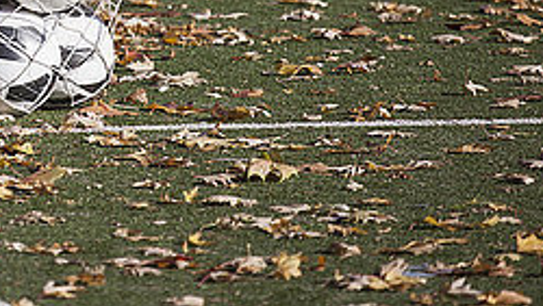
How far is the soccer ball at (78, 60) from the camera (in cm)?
1342.2
